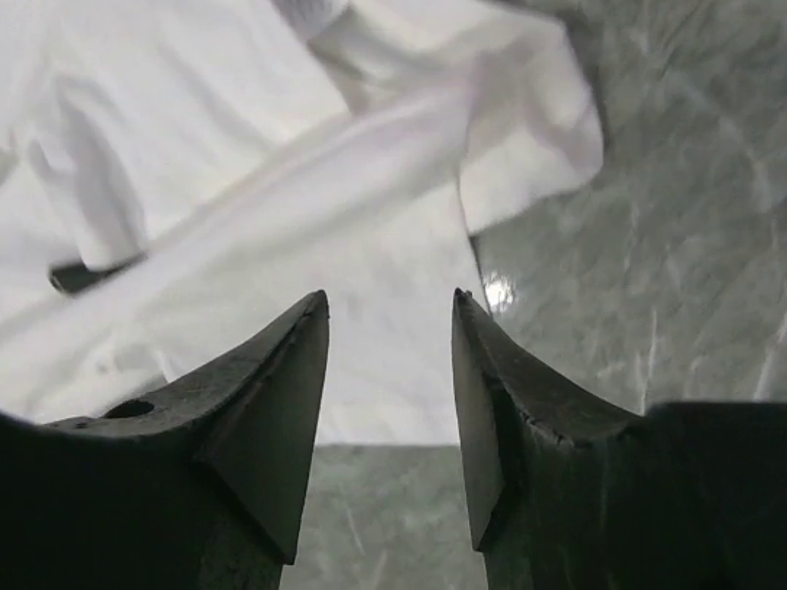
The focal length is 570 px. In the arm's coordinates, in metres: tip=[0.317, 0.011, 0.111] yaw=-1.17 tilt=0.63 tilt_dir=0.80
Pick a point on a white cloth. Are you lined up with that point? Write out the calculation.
White cloth: at (168, 123)
Where the gripper would land, going straight down: (465, 212)
Offset right in the picture ≈ -0.141 m
Offset up in the picture ≈ 0.035 m
Picture right, in the arm's axes = (cos(yaw), sin(yaw)) = (cos(-1.17), sin(-1.17)) = (0.390, -0.921)
Picture up, in the arm's axes = (-sin(yaw), cos(yaw)) = (0.921, 0.390)
Move = offset right × picture right + offset up × picture up = -0.141 × (0.390, -0.921) + 0.035 × (0.921, 0.390) = (-0.023, 0.144) m
Target = tip + move = (0.317, 0.011) + (-0.023, 0.144) = (0.294, 0.155) m
Length of the move = √((-0.023)² + 0.144²) = 0.146 m
Lined up (within 0.02 m)? 0.146 ≥ 0.02, so no
